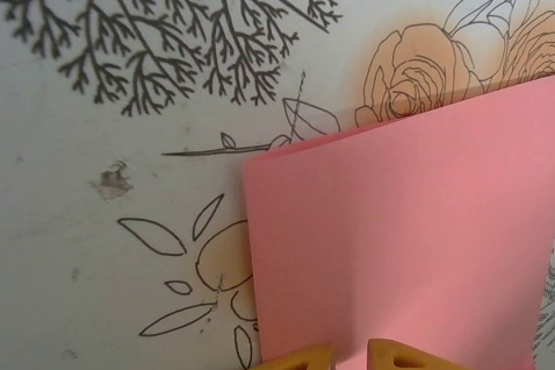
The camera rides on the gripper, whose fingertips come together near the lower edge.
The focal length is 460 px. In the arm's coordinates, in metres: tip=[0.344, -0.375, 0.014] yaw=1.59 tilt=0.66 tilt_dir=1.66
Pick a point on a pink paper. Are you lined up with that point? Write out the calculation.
Pink paper: at (406, 230)
Going straight down, the gripper lands at: (345, 359)
Offset right in the image ≈ 0.015 m
Offset up in the image ≈ 0.025 m
Image right, in the arm's axes = (cos(yaw), sin(yaw)) = (cos(1.59), sin(1.59)) = (-0.019, 1.000)
Image up, in the arm's axes = (-sin(yaw), cos(yaw)) = (-1.000, -0.019)
Move = offset right × image right + offset up × image up = 0.015 × (-0.019, 1.000) + 0.025 × (-1.000, -0.019) = (-0.025, 0.015) m
Target = tip + move = (0.344, -0.375) + (-0.025, 0.015) = (0.319, -0.360) m
Length of the move = √((-0.025)² + 0.015²) = 0.029 m
Lined up (within 0.02 m)? 0.029 ≥ 0.02, so no
